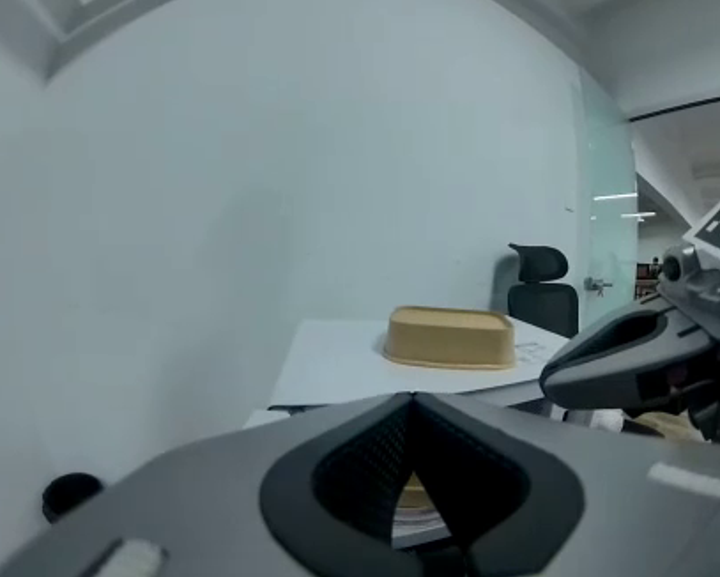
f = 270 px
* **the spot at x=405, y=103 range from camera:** 82.3 centimeters
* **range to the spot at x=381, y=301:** 89.3 centimeters
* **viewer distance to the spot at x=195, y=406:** 76.8 centimeters
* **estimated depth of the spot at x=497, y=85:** 90.4 centimeters
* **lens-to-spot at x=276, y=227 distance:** 78.3 centimeters
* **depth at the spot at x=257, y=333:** 80.4 centimeters
